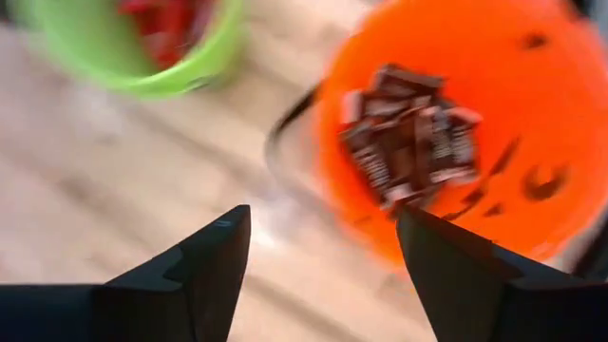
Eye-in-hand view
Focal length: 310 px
1. If the green bucket at (142, 57) were knocked straight sideways toward the closer of the photo's left and right edges, which edge would it head for, right or left?
left
2. If the photo were rotated 360 degrees, which side would the orange bucket at (494, 113) end up on, left or right?
right
